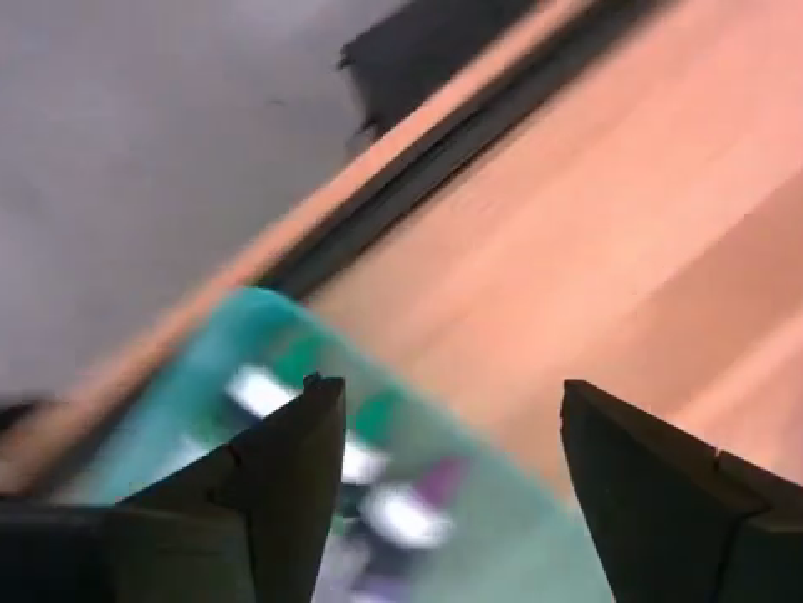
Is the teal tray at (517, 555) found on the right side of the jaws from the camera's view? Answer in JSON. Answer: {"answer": true}
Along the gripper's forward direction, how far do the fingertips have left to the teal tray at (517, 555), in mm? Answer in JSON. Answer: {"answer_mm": 88}
